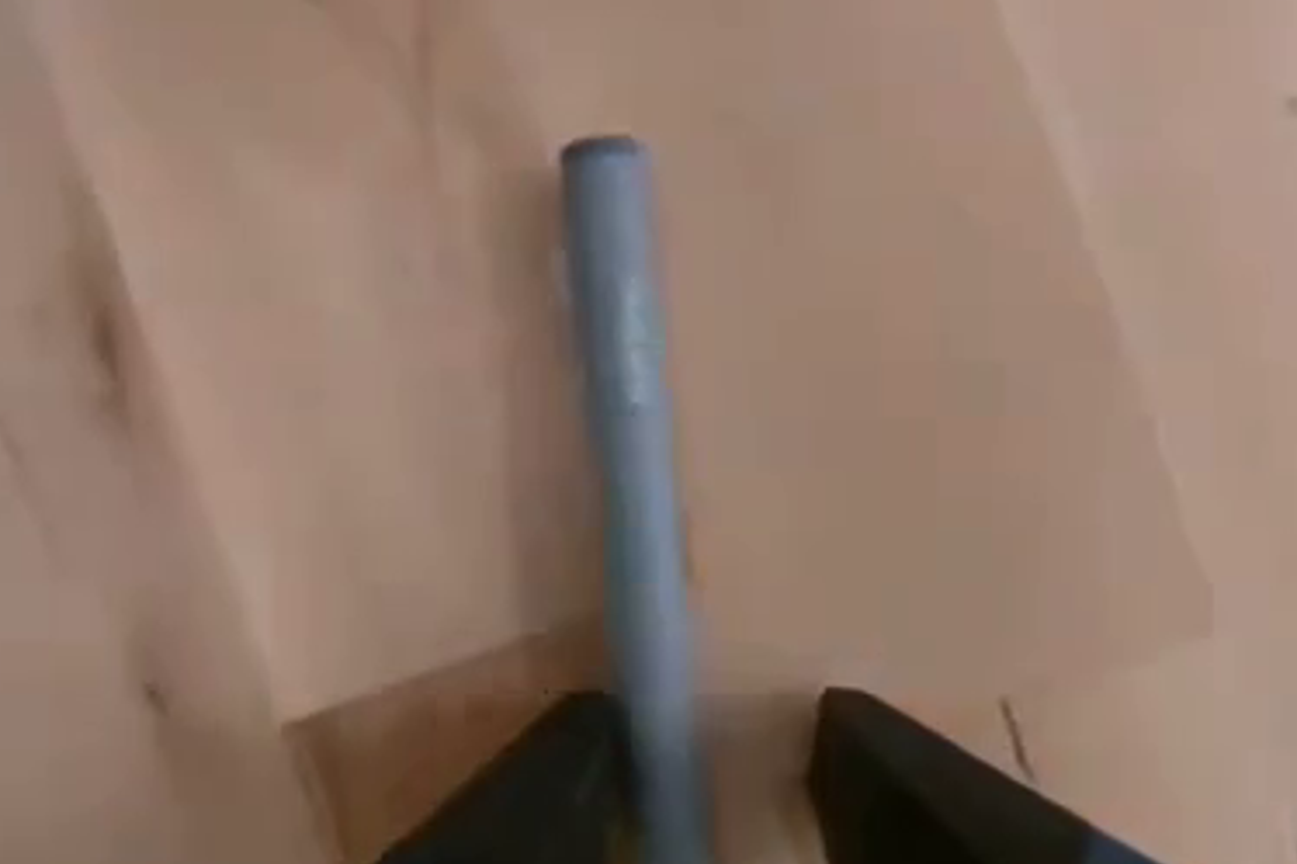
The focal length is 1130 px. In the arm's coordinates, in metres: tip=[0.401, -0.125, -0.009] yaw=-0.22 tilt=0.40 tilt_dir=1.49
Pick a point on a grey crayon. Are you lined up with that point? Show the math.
Grey crayon: pixel (632, 577)
Going straight down, the gripper lands at: (735, 733)
Error right in the image ≈ -0.010 m
Error up in the image ≈ 0.015 m
Image right, in the arm's axes = (cos(yaw), sin(yaw)) = (cos(-0.22), sin(-0.22)) = (0.976, -0.218)
Image up, in the arm's axes = (-sin(yaw), cos(yaw)) = (0.218, 0.976)
Move = error right × image right + error up × image up = -0.010 × (0.976, -0.218) + 0.015 × (0.218, 0.976) = (-0.006, 0.017) m
Target = tip + move = (0.401, -0.125) + (-0.006, 0.017) = (0.395, -0.108) m
Distance to move = √((-0.006)² + 0.017²) = 0.018 m
Lined up (within 0.02 m)? 0.018 < 0.02, so yes
